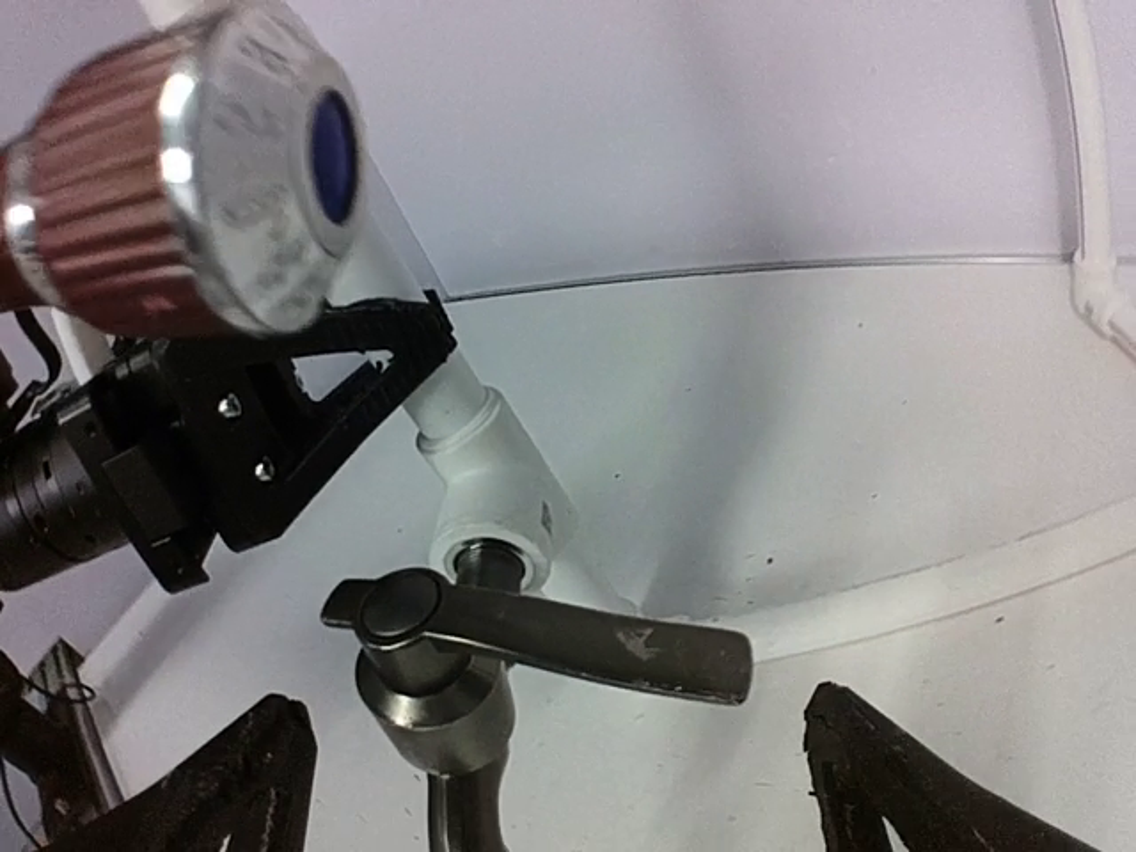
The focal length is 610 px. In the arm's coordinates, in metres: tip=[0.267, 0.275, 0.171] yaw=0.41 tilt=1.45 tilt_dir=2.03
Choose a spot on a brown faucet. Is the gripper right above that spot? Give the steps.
Brown faucet: at (572, 641)
Spot straight below the gripper: below the picture
Offset right in the picture ≈ 0.007 m
Offset up in the picture ≈ 0.008 m
Picture right, in the arm's axes = (cos(yaw), sin(yaw)) = (cos(0.41), sin(0.41)) = (0.917, 0.399)
Picture up, in the arm's axes = (-sin(yaw), cos(yaw)) = (-0.399, 0.917)
Move = offset right × picture right + offset up × picture up = 0.007 × (0.917, 0.399) + 0.008 × (-0.399, 0.917) = (0.003, 0.010) m
Goal = tip + move = (0.267, 0.275) + (0.003, 0.010) = (0.270, 0.285) m
Length of the move = √(0.003² + 0.010²) = 0.010 m
Lined up (within 0.02 m)? 0.010 < 0.02, so yes
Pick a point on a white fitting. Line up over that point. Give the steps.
White fitting: at (501, 503)
Spot straight below the gripper: below the picture
Offset right in the picture ≈ -0.028 m
Offset up in the picture ≈ 0.092 m
Picture right, in the arm's axes = (cos(yaw), sin(yaw)) = (cos(0.41), sin(0.41)) = (0.917, 0.399)
Picture up, in the arm's axes = (-sin(yaw), cos(yaw)) = (-0.399, 0.917)
Move = offset right × picture right + offset up × picture up = -0.028 × (0.917, 0.399) + 0.092 × (-0.399, 0.917) = (-0.062, 0.073) m
Goal = tip + move = (0.267, 0.275) + (-0.062, 0.073) = (0.205, 0.348) m
Length of the move = √((-0.062)² + 0.073²) = 0.096 m
Already lined up (within 0.02 m)? 0.096 ≥ 0.02, so no
